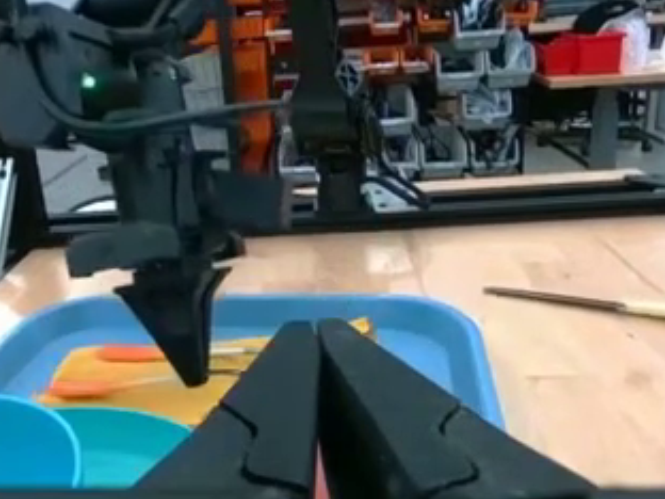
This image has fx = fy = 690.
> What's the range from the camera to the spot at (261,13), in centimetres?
about 246.5 cm
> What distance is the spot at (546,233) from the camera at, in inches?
about 28.5 in
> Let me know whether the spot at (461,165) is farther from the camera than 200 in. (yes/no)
no
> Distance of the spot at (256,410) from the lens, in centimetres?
about 7.3 cm
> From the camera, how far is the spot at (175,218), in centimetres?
about 39.3 cm
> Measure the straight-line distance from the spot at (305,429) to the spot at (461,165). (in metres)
about 2.384 m
